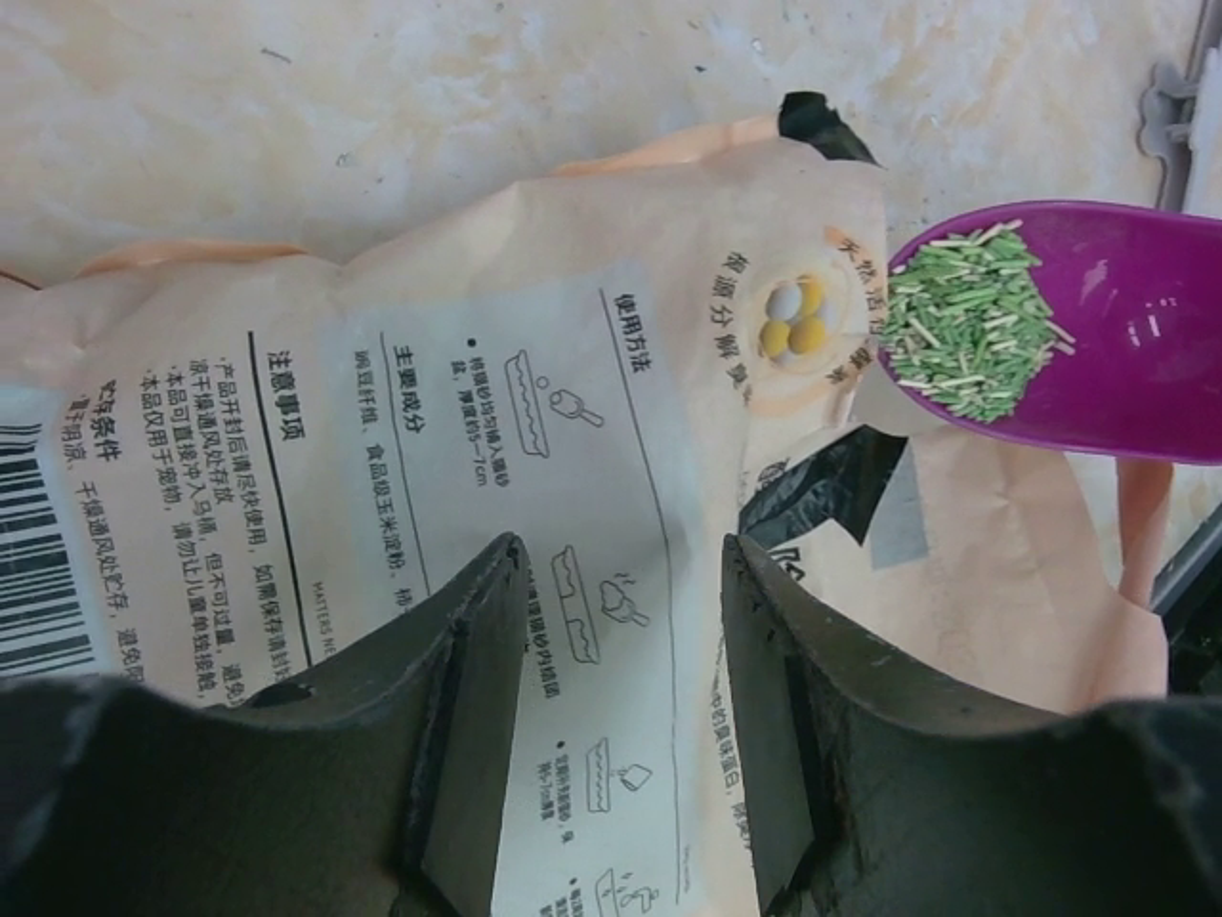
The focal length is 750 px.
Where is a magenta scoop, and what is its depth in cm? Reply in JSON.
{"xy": [1131, 276], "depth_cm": 18.8}
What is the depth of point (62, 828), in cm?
3.3
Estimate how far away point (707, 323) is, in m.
0.157
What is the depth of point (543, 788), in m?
0.157
